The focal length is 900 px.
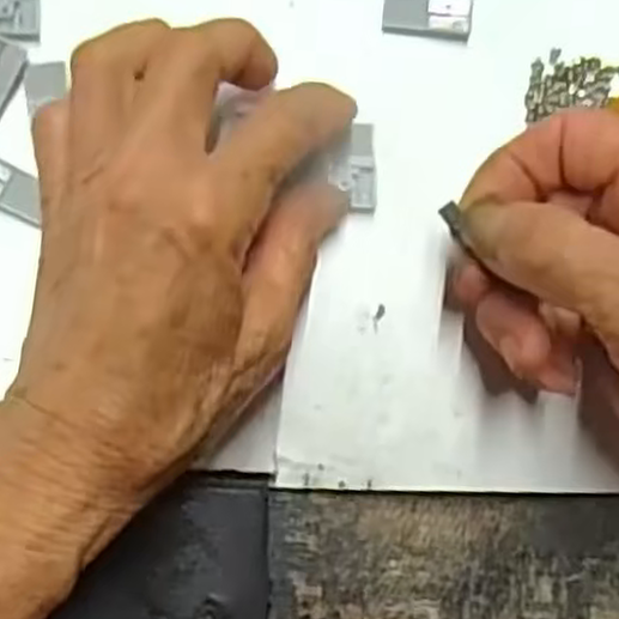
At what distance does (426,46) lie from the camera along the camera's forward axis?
0.283 m

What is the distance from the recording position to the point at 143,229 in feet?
0.668

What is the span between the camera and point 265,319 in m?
0.222

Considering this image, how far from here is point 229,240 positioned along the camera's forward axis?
8.00 inches

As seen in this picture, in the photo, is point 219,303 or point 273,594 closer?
point 219,303

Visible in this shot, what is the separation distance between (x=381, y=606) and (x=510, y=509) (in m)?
0.048

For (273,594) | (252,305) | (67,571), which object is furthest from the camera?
(273,594)

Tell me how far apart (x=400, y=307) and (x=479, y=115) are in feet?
0.219

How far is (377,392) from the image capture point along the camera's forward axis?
0.864 feet

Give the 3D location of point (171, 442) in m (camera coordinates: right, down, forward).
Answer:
(-0.032, 0.031, 0.207)

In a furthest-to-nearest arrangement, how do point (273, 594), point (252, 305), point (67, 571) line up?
point (273, 594) > point (252, 305) > point (67, 571)

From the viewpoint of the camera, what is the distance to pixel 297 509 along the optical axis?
10.35 inches

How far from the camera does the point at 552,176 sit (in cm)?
24.1

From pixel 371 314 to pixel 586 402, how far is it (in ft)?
0.224

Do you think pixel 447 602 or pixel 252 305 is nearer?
pixel 252 305

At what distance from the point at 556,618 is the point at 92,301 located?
16.6 centimetres

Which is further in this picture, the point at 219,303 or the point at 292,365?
the point at 292,365

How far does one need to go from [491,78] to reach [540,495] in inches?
5.08

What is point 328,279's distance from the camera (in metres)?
0.267

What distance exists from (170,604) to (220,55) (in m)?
0.146

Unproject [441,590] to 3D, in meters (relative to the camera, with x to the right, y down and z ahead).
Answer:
(0.039, 0.082, 0.266)

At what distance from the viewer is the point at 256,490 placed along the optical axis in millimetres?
252

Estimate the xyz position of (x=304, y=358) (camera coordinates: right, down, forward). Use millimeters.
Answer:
(-1, 14, 265)
